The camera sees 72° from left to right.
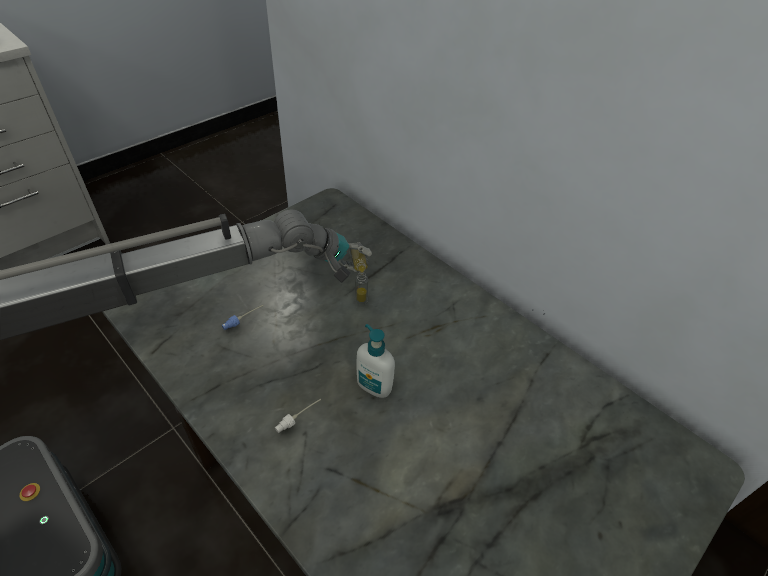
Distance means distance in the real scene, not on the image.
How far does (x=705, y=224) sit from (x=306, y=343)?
0.77 m

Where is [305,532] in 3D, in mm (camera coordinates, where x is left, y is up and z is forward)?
(129, -401, 864)

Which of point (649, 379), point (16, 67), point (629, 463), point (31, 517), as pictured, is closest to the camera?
point (629, 463)

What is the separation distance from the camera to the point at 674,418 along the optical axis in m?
1.06

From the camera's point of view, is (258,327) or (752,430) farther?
(258,327)

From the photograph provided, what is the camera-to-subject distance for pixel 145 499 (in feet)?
5.38

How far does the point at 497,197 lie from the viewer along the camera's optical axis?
3.687 feet

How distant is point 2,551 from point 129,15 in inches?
91.91

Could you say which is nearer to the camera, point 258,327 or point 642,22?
point 642,22

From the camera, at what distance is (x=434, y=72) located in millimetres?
1086

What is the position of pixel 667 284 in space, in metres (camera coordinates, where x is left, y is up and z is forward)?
(-0.501, 0.006, 0.930)

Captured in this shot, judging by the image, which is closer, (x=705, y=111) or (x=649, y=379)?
(x=705, y=111)

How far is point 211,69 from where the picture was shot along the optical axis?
296.6 cm

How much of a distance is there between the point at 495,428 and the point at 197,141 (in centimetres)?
273.4

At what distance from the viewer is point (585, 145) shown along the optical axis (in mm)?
917

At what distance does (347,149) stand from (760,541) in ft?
5.63

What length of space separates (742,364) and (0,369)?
2.30 metres

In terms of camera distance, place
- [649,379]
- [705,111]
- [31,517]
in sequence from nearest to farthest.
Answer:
[705,111], [649,379], [31,517]

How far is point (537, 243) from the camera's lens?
43.46 inches

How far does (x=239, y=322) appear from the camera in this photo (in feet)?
3.79

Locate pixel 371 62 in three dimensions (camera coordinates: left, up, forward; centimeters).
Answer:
(2.9, 51.8, 120.7)

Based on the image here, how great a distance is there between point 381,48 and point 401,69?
0.228 feet

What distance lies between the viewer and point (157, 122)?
9.558 feet
